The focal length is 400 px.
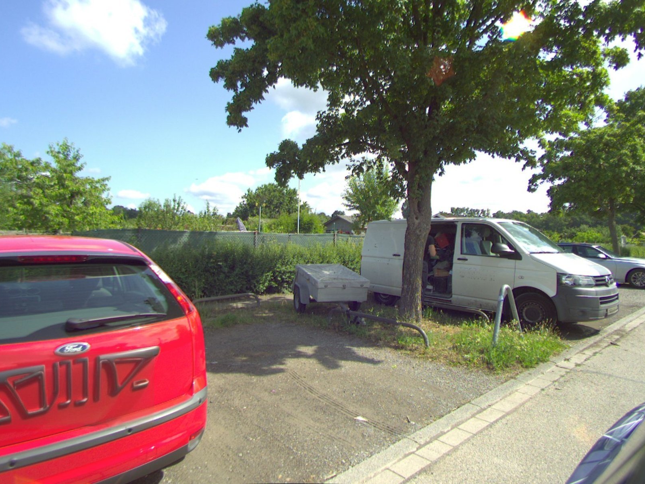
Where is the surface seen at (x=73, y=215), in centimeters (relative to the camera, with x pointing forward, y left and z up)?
(1226, 794, 82)

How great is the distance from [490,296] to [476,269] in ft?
1.68

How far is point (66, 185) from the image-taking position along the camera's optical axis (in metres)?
11.4

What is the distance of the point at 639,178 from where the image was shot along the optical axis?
606 inches

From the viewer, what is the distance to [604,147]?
15797 millimetres

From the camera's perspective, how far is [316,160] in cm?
815

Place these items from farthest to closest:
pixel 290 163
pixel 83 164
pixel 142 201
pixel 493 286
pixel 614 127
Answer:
pixel 142 201
pixel 614 127
pixel 83 164
pixel 290 163
pixel 493 286

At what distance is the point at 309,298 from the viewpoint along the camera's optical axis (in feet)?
24.6

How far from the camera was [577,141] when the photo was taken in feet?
52.7

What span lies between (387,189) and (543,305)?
307 cm

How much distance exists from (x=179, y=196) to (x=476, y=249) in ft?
55.1

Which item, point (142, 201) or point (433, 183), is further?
point (142, 201)

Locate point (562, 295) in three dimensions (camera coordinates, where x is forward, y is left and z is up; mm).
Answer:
(6468, -3700, -786)

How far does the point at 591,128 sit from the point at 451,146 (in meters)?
12.5

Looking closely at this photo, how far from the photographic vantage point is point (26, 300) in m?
3.63

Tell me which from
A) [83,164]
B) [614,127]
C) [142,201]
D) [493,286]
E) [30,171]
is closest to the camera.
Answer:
[493,286]

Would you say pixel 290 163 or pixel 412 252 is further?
pixel 290 163

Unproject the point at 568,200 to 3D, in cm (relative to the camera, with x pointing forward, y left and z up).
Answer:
(1816, -1063, 173)

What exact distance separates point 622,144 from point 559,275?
12831 mm

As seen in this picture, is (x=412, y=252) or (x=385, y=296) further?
(x=385, y=296)

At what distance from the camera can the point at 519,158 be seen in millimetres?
5901

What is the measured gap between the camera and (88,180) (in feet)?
42.0

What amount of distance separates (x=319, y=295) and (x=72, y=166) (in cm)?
1068
